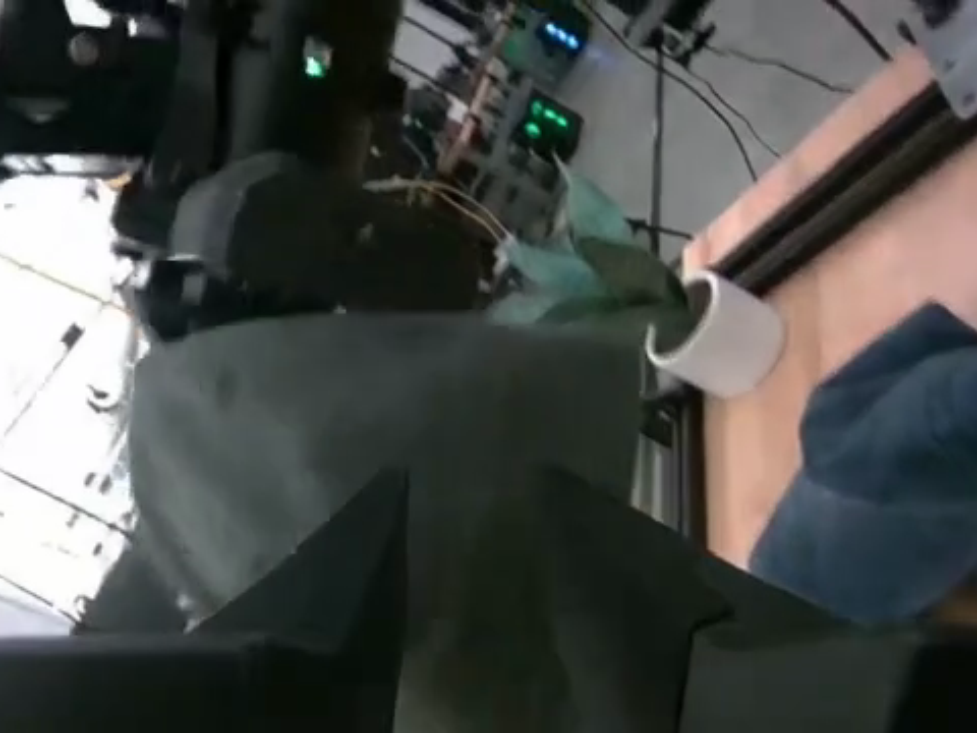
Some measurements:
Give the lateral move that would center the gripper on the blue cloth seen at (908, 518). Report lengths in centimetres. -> 24.8cm right.
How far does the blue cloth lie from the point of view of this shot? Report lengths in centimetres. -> 33.2cm.
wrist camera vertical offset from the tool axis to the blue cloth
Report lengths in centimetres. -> 12.7cm down.
